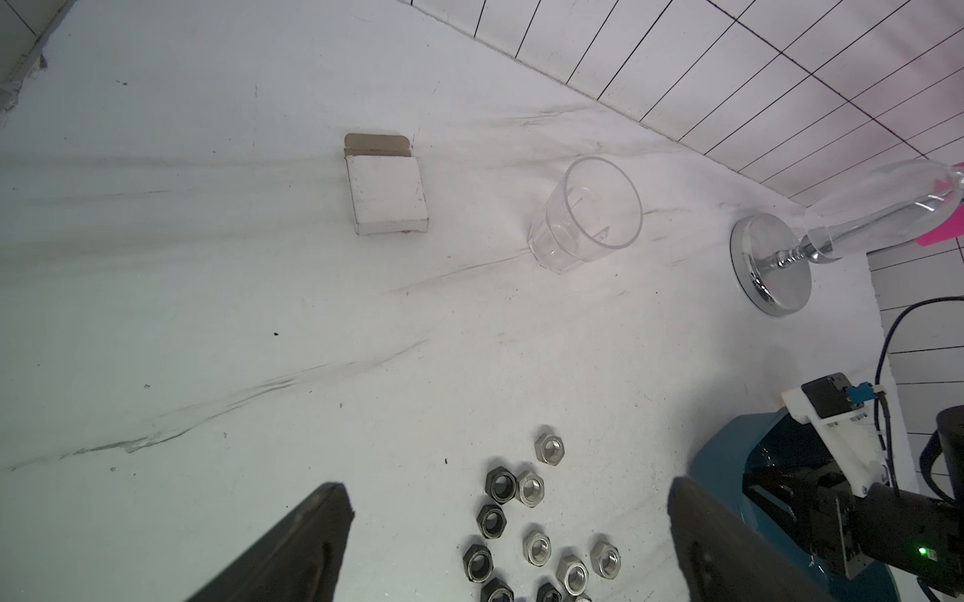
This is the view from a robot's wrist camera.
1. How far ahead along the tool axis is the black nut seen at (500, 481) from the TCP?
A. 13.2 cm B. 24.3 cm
A
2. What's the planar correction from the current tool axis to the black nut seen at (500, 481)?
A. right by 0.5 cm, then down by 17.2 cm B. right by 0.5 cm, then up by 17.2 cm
A
